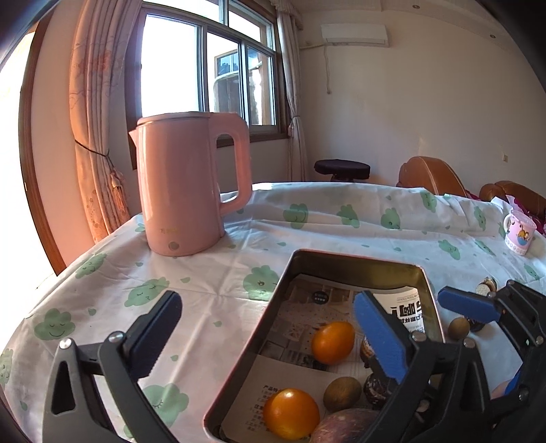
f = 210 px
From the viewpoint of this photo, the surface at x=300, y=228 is 13.8 in away.
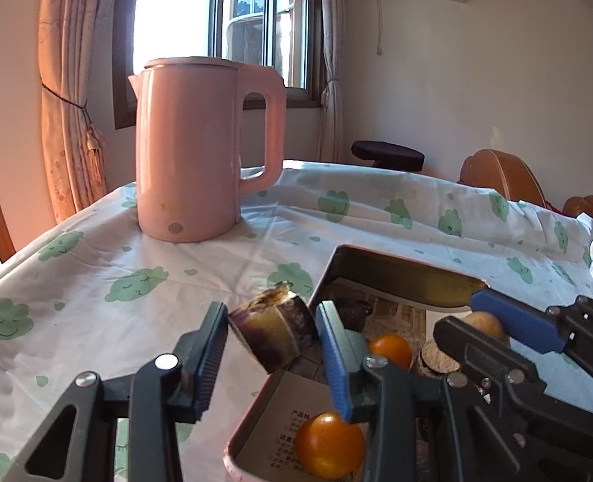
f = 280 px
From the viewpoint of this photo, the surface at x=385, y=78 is 82.3 in away.
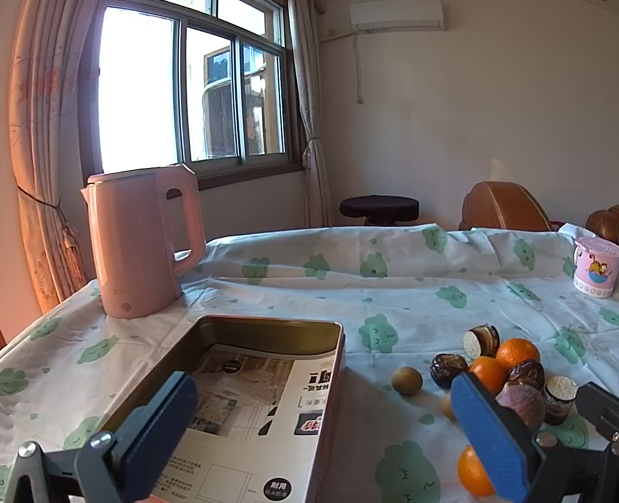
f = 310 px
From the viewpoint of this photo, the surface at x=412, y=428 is 7.7 in away.
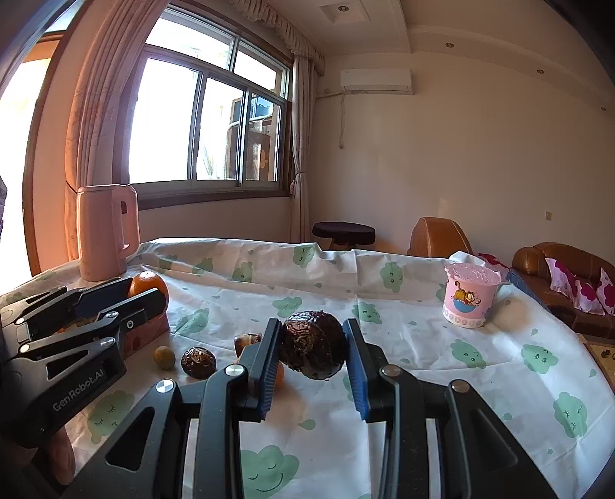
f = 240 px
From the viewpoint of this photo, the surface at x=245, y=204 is 73.7 in away.
